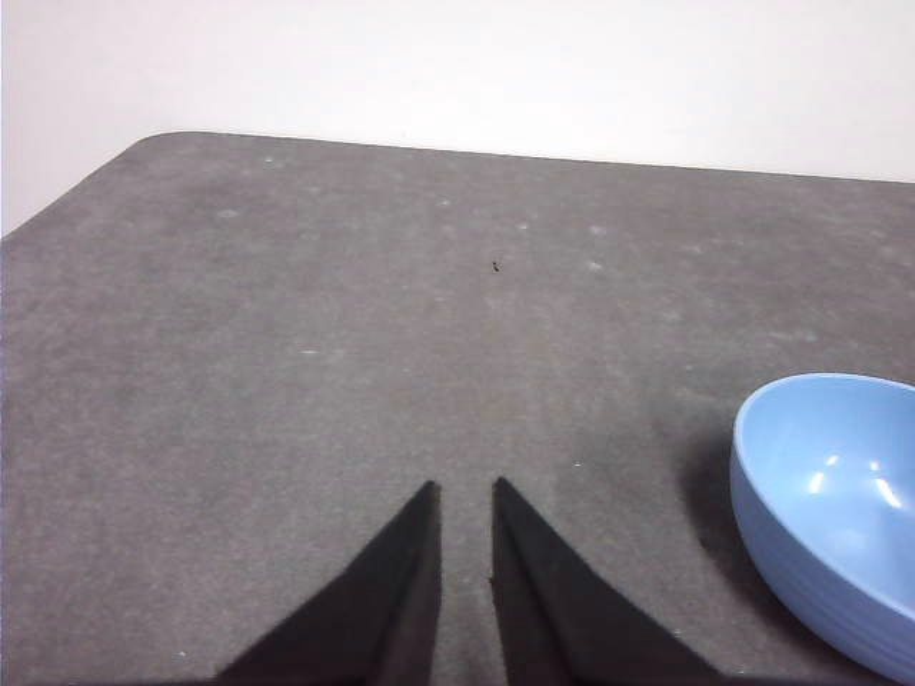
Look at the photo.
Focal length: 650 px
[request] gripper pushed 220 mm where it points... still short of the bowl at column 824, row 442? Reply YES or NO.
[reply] NO
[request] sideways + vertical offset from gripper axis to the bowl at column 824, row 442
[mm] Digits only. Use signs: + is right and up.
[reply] [156, -71]
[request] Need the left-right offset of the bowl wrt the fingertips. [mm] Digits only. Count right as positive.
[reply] 156
